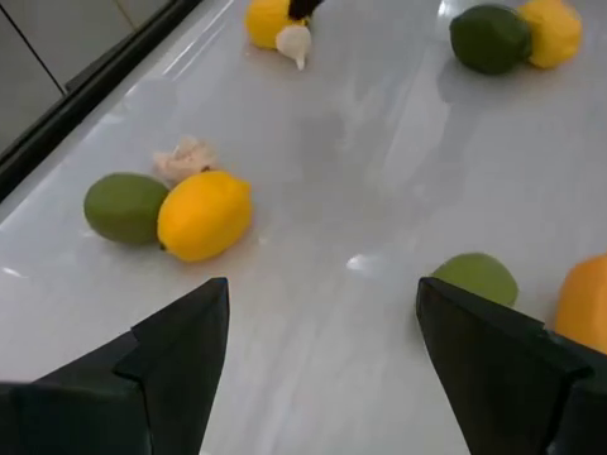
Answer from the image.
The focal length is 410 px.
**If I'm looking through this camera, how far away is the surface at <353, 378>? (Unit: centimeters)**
I'd estimate 23.1 centimeters.

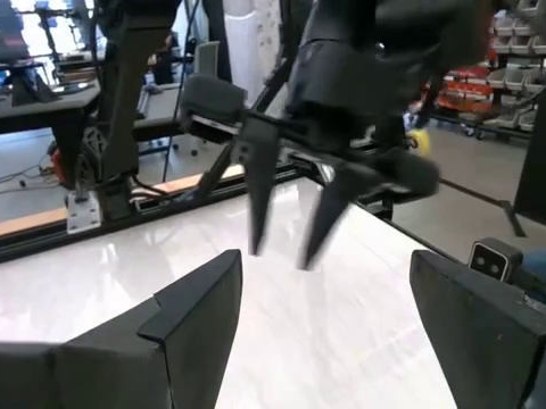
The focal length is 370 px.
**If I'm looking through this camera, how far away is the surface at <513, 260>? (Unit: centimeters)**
I'd estimate 38.2 centimeters.

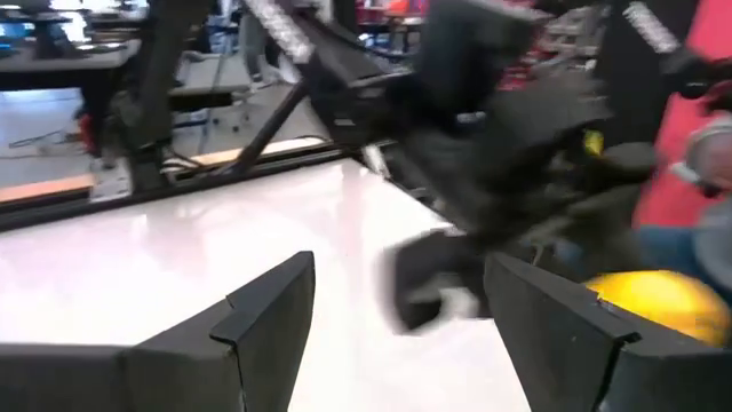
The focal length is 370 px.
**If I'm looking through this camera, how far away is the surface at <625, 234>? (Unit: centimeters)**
I'd estimate 20.0 centimeters.

